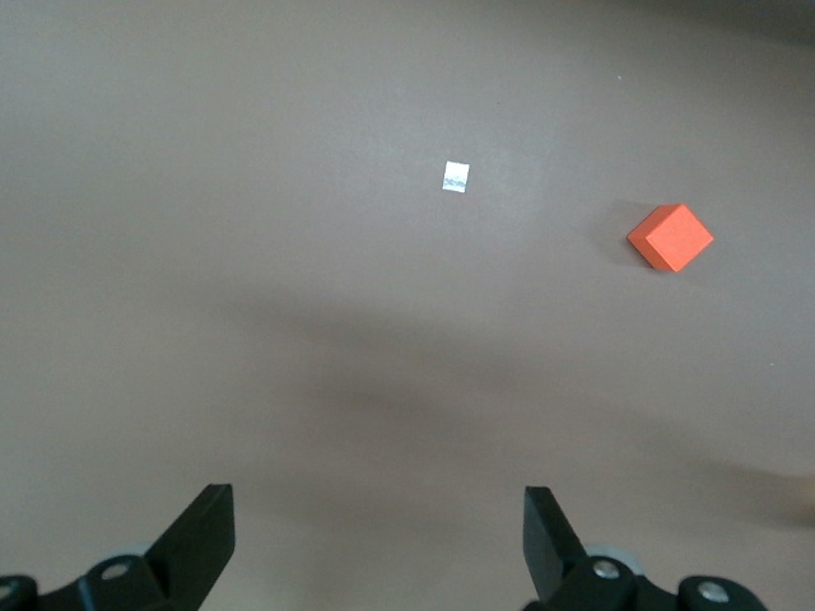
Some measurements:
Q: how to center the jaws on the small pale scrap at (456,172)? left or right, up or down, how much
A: 5.7cm to the right, then 17.7cm up.
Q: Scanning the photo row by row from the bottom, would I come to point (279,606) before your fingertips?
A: Yes.
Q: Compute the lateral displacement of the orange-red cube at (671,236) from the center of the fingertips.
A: 26.6cm to the right.
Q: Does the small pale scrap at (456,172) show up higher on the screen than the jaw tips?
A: Yes.
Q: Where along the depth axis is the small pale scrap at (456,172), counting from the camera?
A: 52.4cm.
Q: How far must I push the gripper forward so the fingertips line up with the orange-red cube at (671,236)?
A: 33.0cm.
